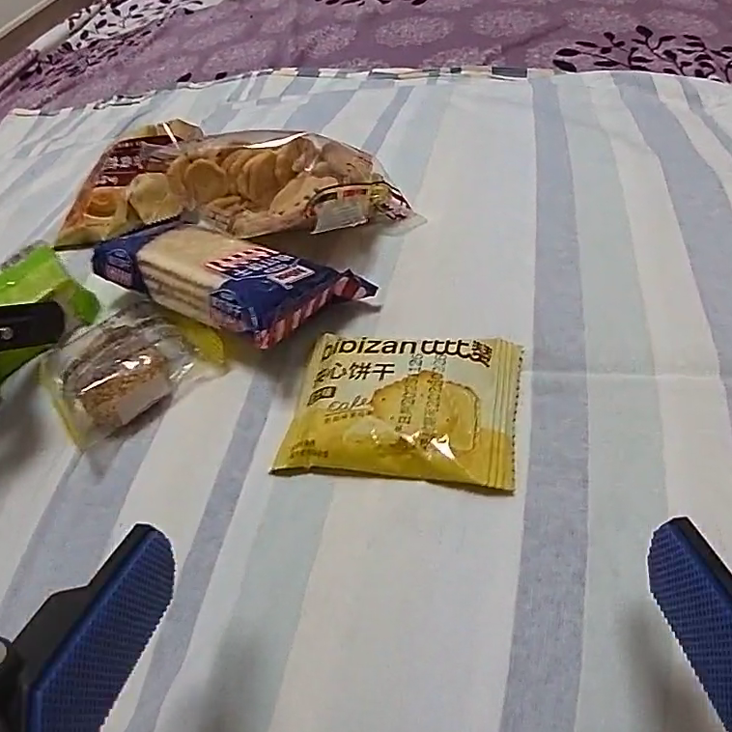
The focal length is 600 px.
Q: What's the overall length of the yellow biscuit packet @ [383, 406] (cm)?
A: 6.9 centimetres.
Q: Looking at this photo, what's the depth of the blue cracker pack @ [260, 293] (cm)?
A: 19.6 centimetres.
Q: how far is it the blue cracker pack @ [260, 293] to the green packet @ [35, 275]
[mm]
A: 134 millimetres.
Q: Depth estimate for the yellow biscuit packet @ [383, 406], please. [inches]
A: 7.0 inches.
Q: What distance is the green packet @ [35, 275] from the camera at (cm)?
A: 23.8 centimetres.
